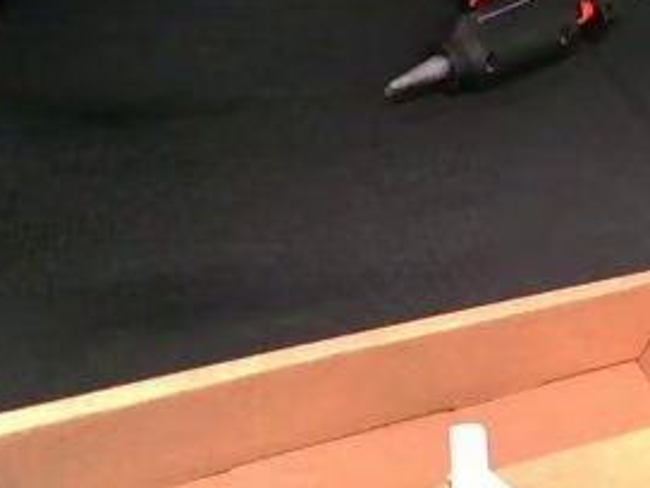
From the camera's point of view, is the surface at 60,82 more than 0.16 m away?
yes
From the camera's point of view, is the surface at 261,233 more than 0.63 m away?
no
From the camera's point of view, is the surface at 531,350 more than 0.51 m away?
no
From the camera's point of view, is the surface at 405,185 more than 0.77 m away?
no
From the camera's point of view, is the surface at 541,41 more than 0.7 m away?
no
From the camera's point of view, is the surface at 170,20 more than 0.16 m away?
yes
